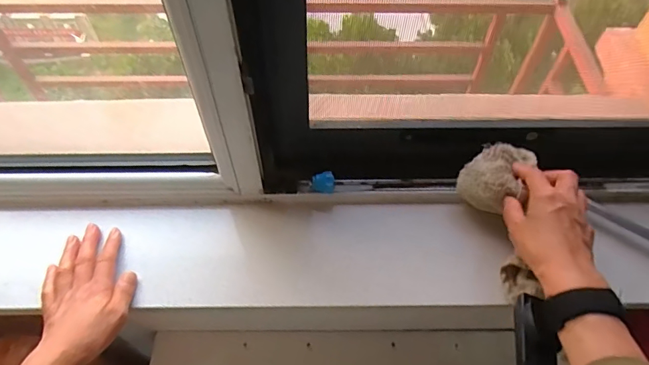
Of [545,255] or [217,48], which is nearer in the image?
[217,48]

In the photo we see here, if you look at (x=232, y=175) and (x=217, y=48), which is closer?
(x=217, y=48)

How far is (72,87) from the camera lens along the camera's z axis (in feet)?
4.55

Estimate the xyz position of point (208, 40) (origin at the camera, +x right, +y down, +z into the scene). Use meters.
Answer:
(-0.093, -0.114, 0.366)

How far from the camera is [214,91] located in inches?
16.25

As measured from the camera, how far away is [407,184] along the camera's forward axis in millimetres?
570

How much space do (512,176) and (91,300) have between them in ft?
1.52

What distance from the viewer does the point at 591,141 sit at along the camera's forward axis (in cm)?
59.7

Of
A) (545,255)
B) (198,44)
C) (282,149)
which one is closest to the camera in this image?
(198,44)

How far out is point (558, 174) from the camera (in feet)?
1.62

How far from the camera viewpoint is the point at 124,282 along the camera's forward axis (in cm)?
49.3

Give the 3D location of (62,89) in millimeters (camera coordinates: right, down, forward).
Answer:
(-783, -279, 1361)

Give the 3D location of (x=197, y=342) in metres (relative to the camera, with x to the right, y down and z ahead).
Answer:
(-0.185, 0.233, 0.662)

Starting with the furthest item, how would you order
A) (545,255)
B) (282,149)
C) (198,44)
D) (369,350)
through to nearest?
(369,350)
(282,149)
(545,255)
(198,44)

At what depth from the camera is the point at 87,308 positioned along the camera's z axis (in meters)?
0.44

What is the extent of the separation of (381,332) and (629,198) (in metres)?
0.38

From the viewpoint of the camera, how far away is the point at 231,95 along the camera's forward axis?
16.45 inches

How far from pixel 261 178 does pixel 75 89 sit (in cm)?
113.1

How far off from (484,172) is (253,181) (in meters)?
0.27

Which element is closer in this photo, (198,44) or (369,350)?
(198,44)

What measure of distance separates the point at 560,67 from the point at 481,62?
0.23 meters

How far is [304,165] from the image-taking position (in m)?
0.64

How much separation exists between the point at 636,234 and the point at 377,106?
1.238 ft
